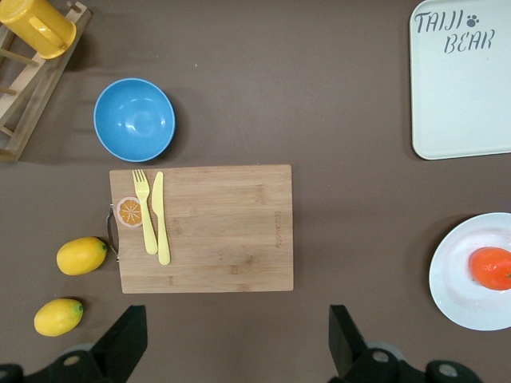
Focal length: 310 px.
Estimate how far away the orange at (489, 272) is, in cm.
53.1
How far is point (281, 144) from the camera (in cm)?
55.5
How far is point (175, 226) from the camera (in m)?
0.568
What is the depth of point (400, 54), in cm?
52.8
